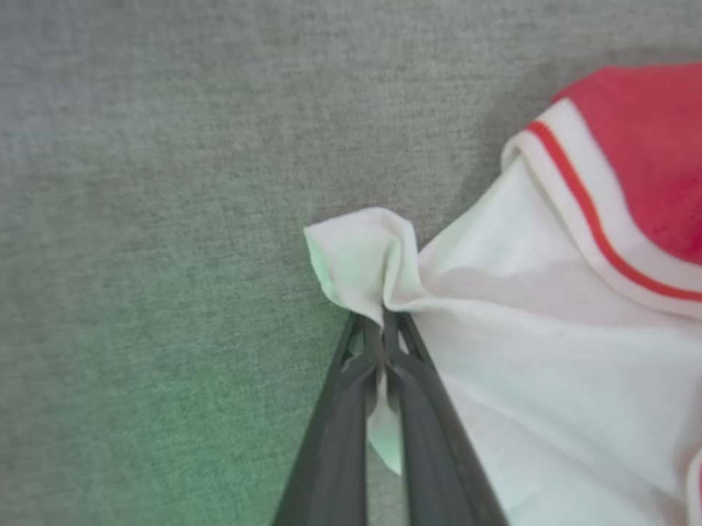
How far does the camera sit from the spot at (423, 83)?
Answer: about 10.5 centimetres
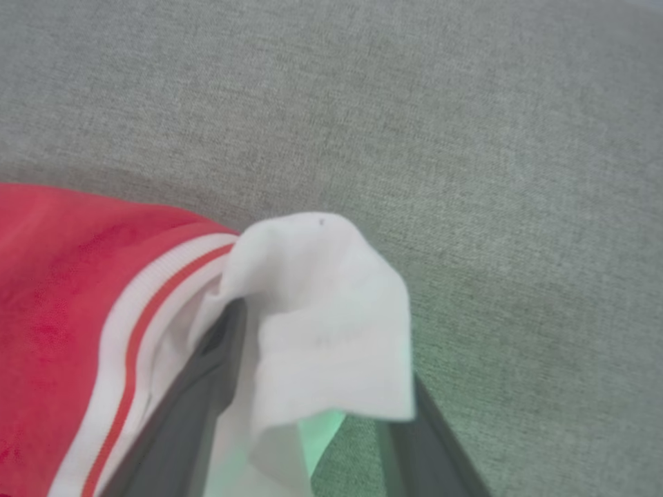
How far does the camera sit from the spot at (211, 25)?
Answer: about 14.0 centimetres
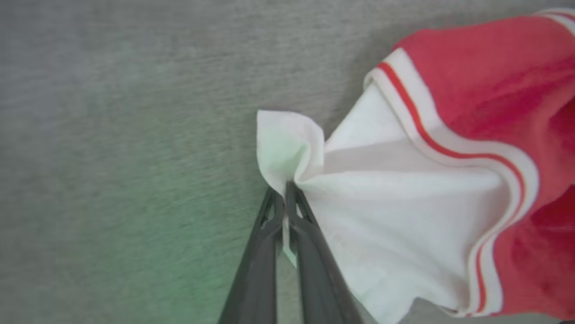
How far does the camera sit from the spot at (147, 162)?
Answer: about 10.5 centimetres
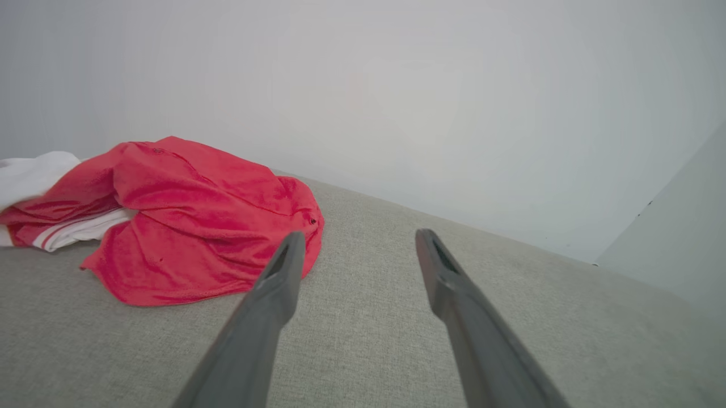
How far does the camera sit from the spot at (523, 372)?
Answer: about 5.4 centimetres
